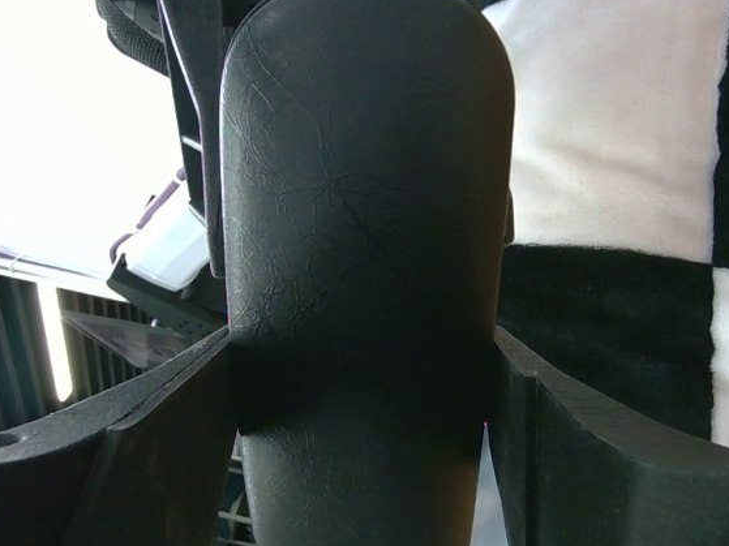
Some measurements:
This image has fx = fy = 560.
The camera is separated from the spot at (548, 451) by 8.9 centimeters.
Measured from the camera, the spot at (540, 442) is 9.4 centimeters away.
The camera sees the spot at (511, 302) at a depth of 28.6 centimeters.
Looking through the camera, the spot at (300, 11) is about 10.1 centimeters away.
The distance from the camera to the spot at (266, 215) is 11.1 centimeters.
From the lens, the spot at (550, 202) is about 27.3 centimeters away.
